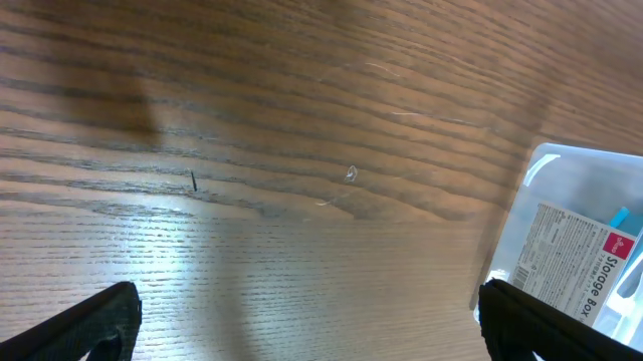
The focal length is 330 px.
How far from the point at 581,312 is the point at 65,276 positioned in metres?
0.29

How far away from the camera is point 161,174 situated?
0.16 metres

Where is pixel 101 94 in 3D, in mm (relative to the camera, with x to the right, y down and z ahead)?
(-94, -37, 138)

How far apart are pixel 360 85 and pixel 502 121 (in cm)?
12.4

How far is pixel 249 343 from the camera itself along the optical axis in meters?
0.21

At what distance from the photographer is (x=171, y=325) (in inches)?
7.12

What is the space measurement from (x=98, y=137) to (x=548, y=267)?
0.913 ft

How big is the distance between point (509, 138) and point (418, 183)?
87 mm

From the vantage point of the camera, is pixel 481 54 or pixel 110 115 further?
pixel 481 54

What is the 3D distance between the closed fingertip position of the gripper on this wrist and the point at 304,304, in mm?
130

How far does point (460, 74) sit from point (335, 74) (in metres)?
0.09

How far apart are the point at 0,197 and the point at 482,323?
188 mm

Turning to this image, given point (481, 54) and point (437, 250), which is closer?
point (481, 54)

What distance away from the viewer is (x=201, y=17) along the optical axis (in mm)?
144

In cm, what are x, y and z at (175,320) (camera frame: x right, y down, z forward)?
(-8.3, 7.8, 18.2)

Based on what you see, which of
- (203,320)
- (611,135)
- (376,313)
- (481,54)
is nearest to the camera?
(203,320)

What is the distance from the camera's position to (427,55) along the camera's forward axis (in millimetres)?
195

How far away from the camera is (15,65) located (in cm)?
12.4

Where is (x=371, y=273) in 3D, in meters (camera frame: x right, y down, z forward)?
(0.034, 0.065, 0.231)

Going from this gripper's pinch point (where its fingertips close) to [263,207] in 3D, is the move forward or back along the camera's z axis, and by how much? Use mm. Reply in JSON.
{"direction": "forward", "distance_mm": 88}

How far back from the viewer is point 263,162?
17.5 centimetres

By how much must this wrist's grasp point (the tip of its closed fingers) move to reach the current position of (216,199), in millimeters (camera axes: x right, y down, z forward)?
(-55, -24, 76)

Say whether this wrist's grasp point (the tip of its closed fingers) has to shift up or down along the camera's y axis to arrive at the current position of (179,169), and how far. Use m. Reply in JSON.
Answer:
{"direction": "up", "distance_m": 0.039}

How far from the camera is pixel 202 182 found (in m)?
0.17

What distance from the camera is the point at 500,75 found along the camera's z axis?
223mm

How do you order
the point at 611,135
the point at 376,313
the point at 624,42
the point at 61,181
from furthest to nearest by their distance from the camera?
the point at 611,135 → the point at 624,42 → the point at 376,313 → the point at 61,181

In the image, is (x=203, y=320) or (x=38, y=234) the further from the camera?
(x=203, y=320)
